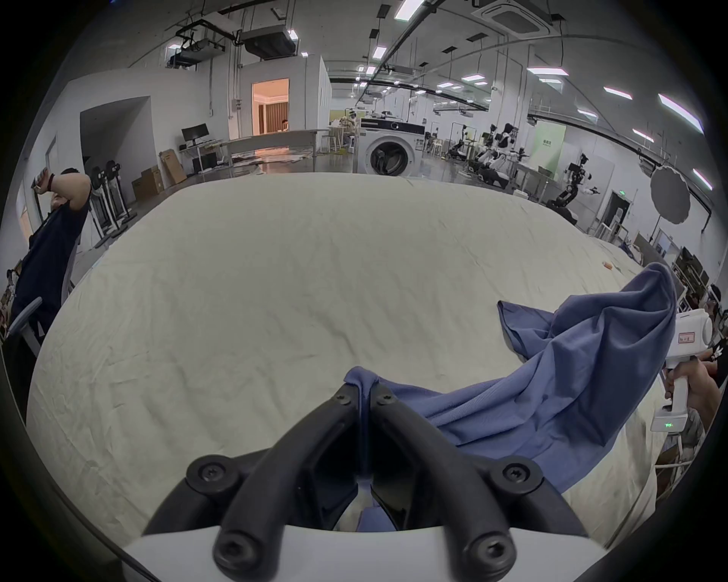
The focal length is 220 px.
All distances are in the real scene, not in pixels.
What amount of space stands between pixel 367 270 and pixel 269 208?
0.318 m

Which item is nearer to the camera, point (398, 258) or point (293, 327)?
point (293, 327)

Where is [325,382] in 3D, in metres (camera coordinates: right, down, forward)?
(-0.036, 0.083, 0.183)

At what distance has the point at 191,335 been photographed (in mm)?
192

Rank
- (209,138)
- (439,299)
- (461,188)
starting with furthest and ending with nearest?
(209,138) → (461,188) → (439,299)

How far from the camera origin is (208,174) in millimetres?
3593

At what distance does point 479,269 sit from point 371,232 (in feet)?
0.672

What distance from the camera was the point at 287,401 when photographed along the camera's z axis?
165 mm

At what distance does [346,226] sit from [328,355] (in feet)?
0.885

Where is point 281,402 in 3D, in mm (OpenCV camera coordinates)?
(-73, 97, 163)

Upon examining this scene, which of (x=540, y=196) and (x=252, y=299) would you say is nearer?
(x=252, y=299)

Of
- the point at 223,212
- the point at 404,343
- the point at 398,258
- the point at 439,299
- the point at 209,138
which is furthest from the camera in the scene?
the point at 209,138

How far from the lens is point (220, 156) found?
4.096 metres

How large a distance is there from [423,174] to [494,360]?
4415mm

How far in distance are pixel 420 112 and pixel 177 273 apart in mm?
8709

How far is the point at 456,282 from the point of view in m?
0.301

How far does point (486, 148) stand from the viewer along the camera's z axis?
4203mm

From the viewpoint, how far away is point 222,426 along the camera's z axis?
0.444ft

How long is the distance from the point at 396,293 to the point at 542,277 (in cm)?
32.6

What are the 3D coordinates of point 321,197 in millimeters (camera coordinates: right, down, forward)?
(-110, -240, 509)

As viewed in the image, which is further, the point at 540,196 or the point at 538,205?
the point at 540,196

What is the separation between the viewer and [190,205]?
18.88 inches

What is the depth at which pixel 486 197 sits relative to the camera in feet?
2.267
